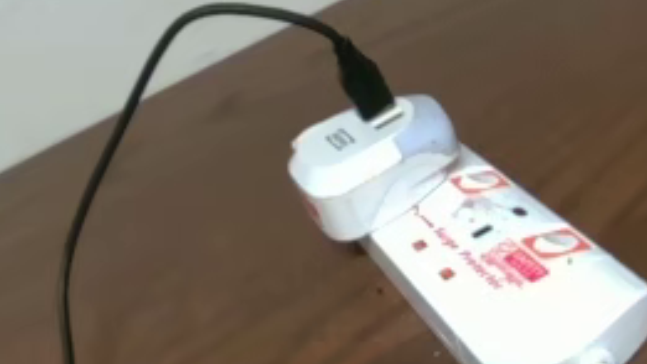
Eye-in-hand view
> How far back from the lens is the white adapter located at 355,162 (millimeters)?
That's 324 millimeters.
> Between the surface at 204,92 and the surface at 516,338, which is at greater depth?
That would be the surface at 204,92.
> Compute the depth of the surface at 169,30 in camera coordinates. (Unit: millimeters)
I'd estimate 576 millimeters.
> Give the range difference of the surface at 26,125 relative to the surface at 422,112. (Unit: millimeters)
247 millimeters farther.
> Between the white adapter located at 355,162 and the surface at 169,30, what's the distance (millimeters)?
It comes to 297 millimeters.
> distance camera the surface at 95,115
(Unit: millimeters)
595 millimeters from the camera.
